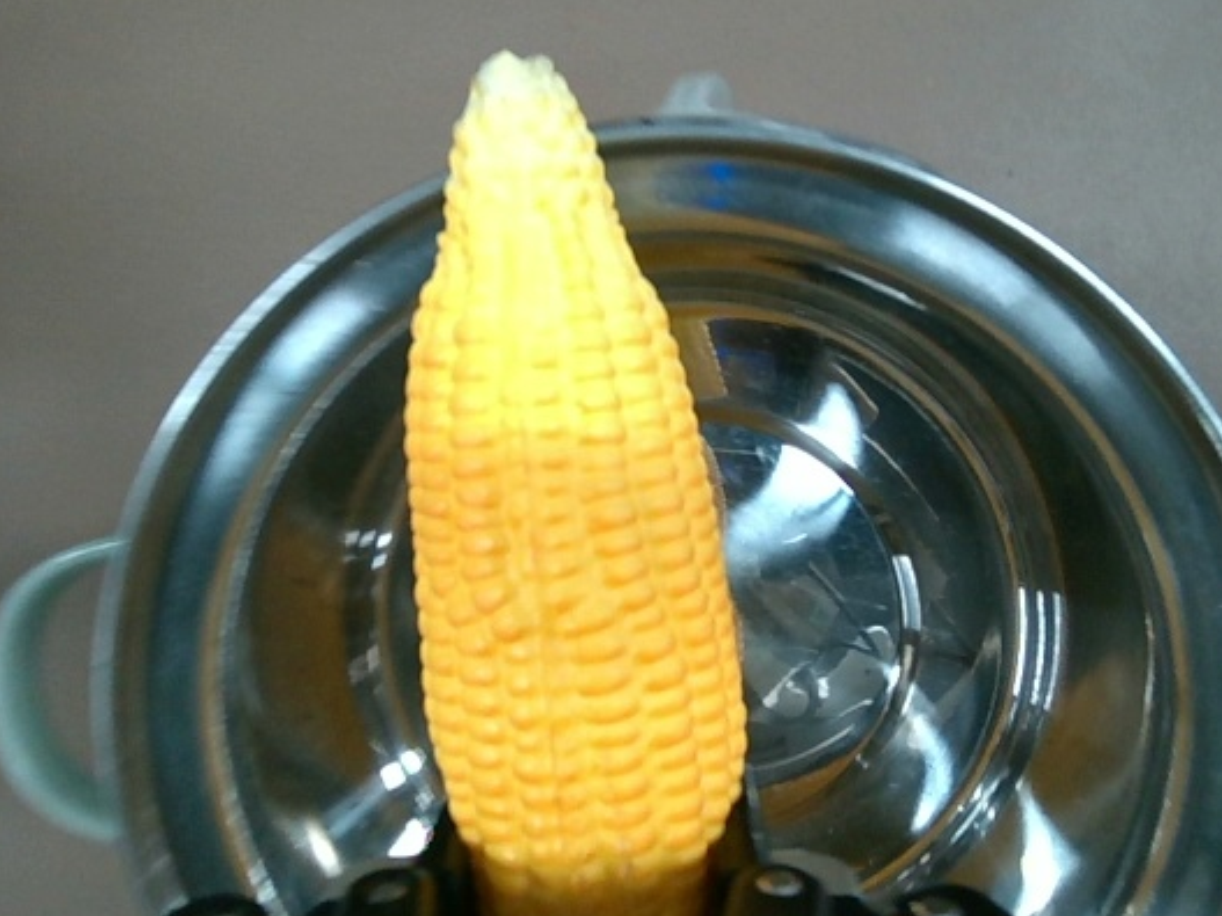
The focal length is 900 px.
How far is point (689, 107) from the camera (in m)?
0.294
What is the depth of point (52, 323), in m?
0.317
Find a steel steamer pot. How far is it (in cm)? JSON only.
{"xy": [1019, 599], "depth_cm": 23.7}
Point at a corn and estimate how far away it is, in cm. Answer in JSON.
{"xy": [576, 606], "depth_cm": 11.5}
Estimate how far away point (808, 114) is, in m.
0.291
